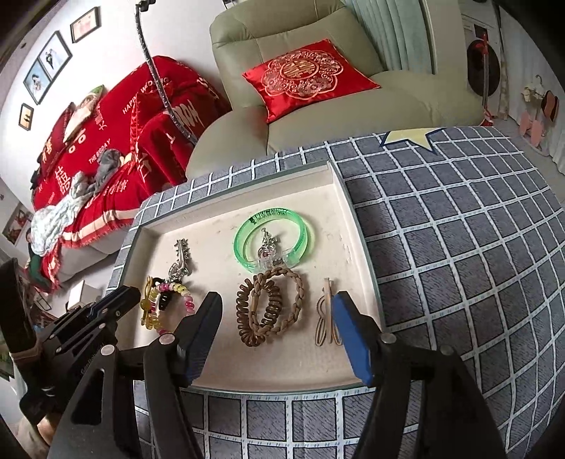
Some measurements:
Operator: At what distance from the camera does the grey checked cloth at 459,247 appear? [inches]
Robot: 6.0 inches
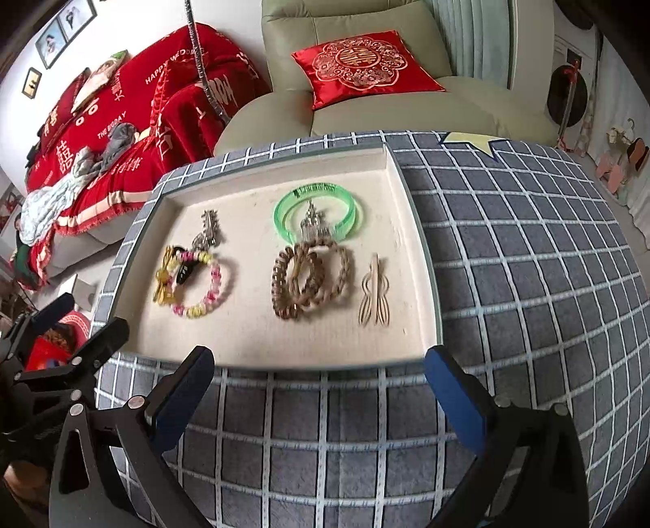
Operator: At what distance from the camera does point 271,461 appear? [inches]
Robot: 5.4 inches
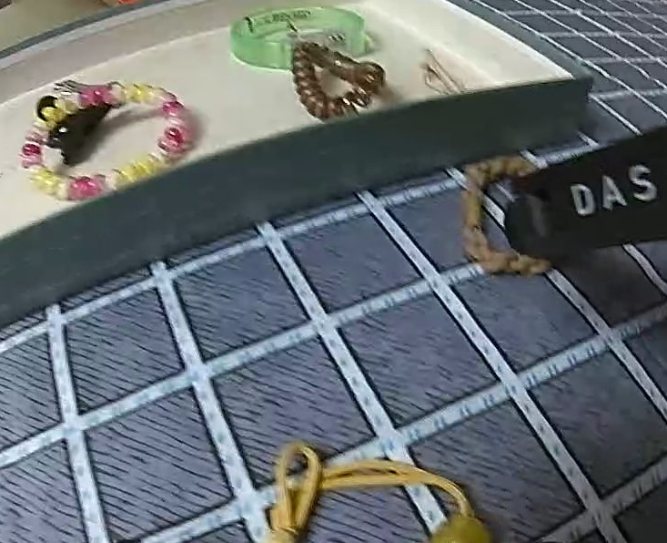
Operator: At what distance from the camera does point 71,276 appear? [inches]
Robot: 6.8 inches
